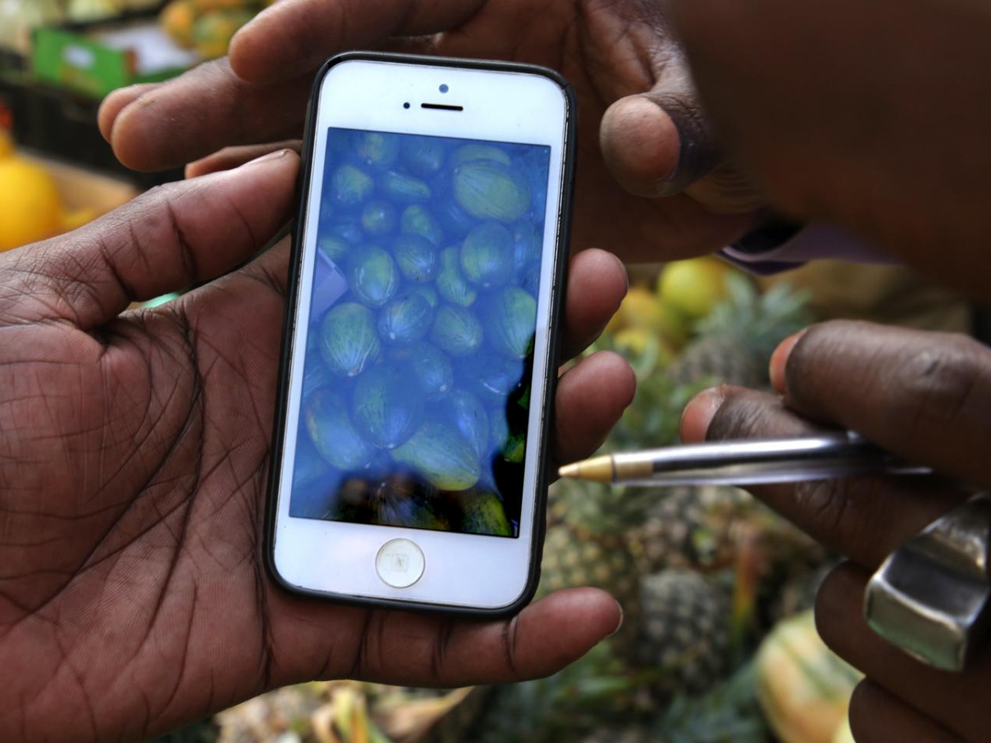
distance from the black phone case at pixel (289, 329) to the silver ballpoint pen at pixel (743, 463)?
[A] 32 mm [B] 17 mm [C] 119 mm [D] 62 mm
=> [C]
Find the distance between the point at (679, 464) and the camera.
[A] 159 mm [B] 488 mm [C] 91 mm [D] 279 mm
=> [D]
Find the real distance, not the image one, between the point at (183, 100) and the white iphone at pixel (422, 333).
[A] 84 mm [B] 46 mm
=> [A]
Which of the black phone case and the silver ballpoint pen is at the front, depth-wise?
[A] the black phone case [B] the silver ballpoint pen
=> [B]
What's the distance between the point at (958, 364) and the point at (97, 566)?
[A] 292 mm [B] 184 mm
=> [B]
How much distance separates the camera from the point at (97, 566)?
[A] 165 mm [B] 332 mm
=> [B]
